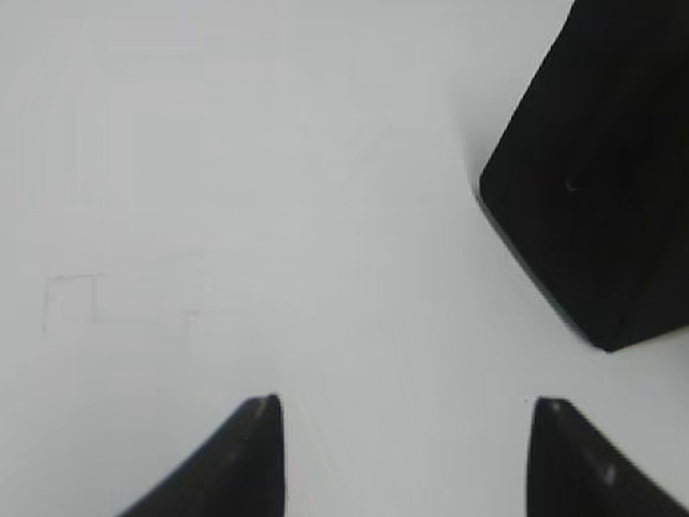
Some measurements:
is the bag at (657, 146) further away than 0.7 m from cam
no

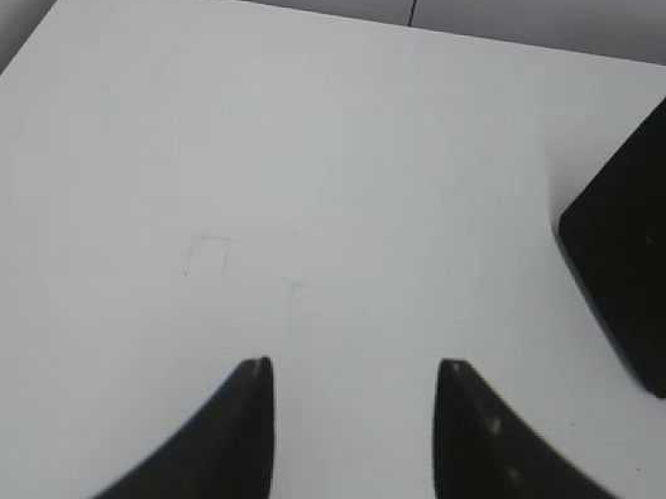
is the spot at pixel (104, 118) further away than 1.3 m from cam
no

